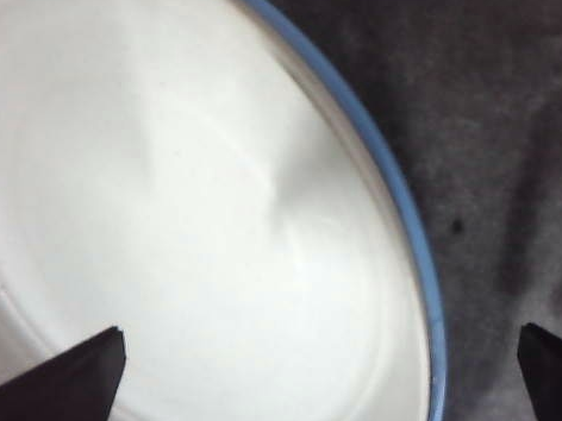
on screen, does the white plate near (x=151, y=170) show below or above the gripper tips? above
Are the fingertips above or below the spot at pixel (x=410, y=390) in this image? above
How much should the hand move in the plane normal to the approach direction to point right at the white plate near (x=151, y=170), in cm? left by 5.4 cm and up by 2.3 cm
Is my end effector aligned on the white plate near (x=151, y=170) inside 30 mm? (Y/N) N
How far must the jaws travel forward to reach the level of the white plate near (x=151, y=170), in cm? around 5.9 cm
